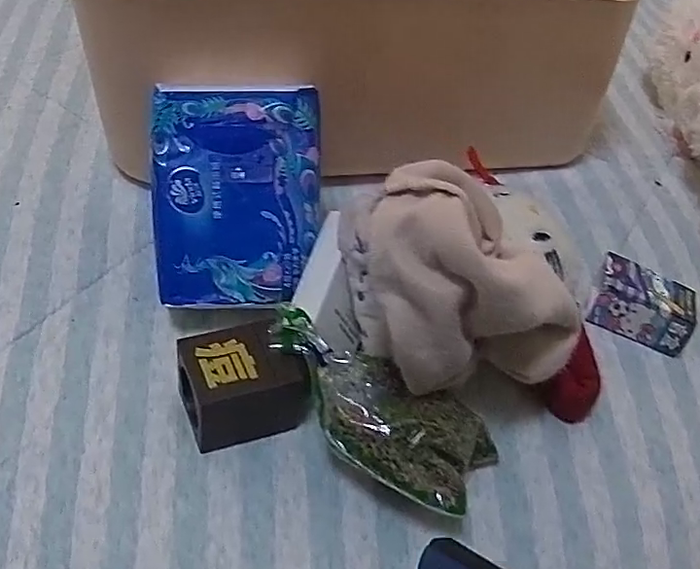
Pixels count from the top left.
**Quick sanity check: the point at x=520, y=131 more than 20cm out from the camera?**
Yes

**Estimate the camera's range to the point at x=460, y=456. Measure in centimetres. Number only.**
25.0

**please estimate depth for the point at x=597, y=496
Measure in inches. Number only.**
10.7

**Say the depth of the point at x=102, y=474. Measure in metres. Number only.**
0.251

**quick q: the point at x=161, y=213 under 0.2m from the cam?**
No

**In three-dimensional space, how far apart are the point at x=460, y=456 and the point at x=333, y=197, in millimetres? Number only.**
168

